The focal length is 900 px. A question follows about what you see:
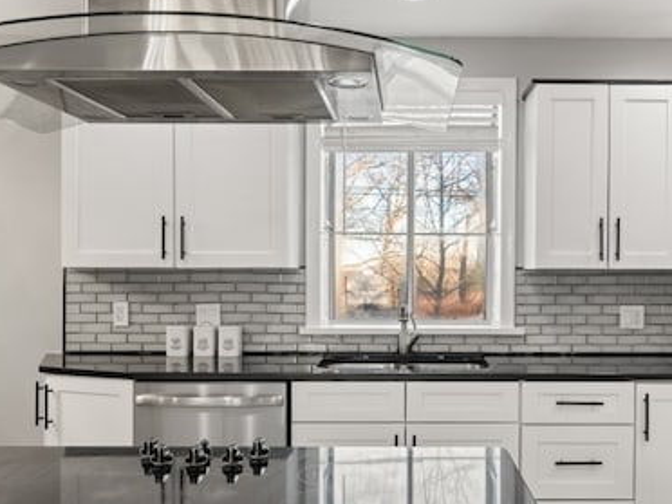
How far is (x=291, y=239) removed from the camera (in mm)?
4019

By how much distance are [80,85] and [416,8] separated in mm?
2399

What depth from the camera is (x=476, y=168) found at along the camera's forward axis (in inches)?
171

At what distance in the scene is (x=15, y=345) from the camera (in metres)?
4.53

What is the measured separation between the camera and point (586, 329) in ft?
13.8

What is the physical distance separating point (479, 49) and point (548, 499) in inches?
82.3

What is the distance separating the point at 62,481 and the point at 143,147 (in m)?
2.29

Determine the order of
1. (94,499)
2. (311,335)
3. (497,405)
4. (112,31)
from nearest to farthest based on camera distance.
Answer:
(112,31) → (94,499) → (497,405) → (311,335)

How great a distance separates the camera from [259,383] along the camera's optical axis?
11.9 feet

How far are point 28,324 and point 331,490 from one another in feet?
9.96

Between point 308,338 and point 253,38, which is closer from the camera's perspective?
point 253,38

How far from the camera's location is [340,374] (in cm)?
359

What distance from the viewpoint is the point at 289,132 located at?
401 cm

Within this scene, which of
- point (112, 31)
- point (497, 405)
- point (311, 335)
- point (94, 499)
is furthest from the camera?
point (311, 335)

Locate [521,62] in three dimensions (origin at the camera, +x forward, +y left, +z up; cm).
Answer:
(424, -88, 90)

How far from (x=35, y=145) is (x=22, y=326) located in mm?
881

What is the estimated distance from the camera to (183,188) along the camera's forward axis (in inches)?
158

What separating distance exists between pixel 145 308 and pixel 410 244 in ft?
4.30

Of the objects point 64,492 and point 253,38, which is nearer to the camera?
point 253,38

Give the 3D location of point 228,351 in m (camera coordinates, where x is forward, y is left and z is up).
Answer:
(4.16, 0.49, -0.45)

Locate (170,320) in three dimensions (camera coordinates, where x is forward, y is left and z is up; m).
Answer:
(4.39, 0.79, -0.33)

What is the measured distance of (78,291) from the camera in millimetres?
4441

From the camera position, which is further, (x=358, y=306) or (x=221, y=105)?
(x=358, y=306)
